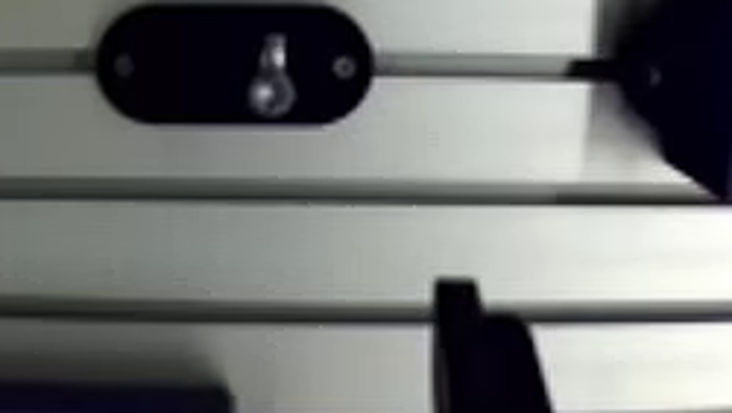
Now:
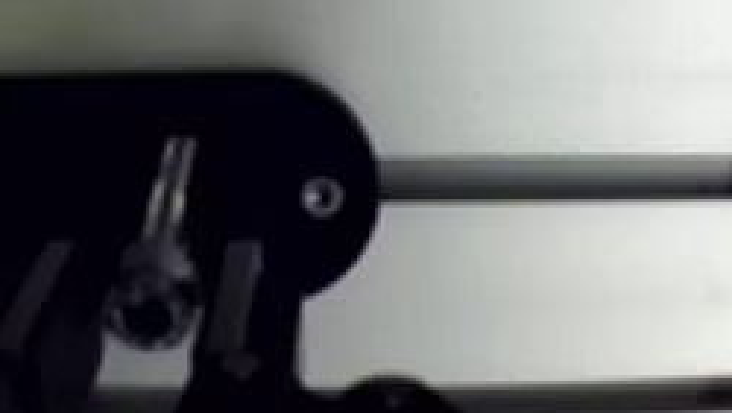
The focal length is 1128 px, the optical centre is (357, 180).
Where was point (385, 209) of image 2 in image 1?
[375, 80]
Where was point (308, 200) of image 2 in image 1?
[336, 69]
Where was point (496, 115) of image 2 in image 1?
[433, 31]
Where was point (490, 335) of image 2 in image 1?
[430, 152]
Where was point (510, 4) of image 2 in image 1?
out of view
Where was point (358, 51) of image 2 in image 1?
out of view
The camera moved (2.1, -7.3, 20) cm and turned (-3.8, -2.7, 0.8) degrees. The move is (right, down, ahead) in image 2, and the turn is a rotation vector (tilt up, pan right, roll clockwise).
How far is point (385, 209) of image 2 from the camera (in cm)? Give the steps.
Same point in image 1: (375, 80)
Lens distortion: small
Corrected for the turn = (375, 80) rotated by (3.8, 2.7, -0.8) degrees = (427, 3)
Parallax in y = 3 - 209 = -206 px
Pixels from centre = 3 - 180 = -177 px
Depth = (focal length * move down - pixels from centre * move ahead) / parallax = (1128 * (-7.3) - (-177) * 20) / (-206) = (-8234.4 - (-3540)) / (-206) = -4694.4 / (-206) = 22.8 cm
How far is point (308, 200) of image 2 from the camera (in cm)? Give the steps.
Same point in image 1: (336, 69)
Lens distortion: small
Corrected for the turn = (336, 69) rotated by (3.8, 2.7, -0.8) degrees = (387, -7)
Parallax in y = -7 - 200 = -207 px
Pixels from centre = -7 - 180 = -187 px
Depth = (focal length * move down - pixels from centre * move ahead) / parallax = (1128 * (-7.3) - (-187) * 20) / (-207) = (-8234.4 - (-3740)) / (-207) = -4494.4 / (-207) = 21.7 cm
